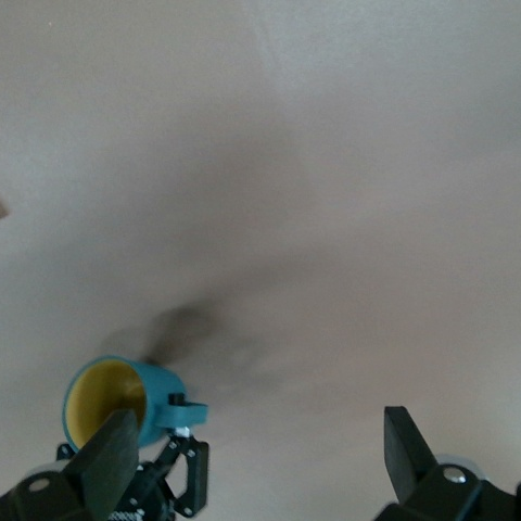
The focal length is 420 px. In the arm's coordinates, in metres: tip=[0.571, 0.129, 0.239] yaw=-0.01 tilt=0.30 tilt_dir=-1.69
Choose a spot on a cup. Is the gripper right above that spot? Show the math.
Cup: pixel (114, 396)
Spot straight below the gripper: (283, 224)
Gap right in the image ≈ -0.155 m
Gap up in the image ≈ -0.144 m
Image right, in the arm's axes = (cos(yaw), sin(yaw)) = (cos(-0.01), sin(-0.01)) = (1.000, -0.010)
Image up, in the arm's axes = (-sin(yaw), cos(yaw)) = (0.010, 1.000)
Move = gap right × image right + gap up × image up = -0.155 × (1.000, -0.010) + (-0.144) × (0.010, 1.000) = (-0.156, -0.142) m
Goal = tip + move = (0.571, 0.129) + (-0.156, -0.142) = (0.415, -0.013) m
Distance to move = √((-0.156)² + (-0.142)²) = 0.211 m
Lined up (within 0.02 m)? 0.211 ≥ 0.02, so no
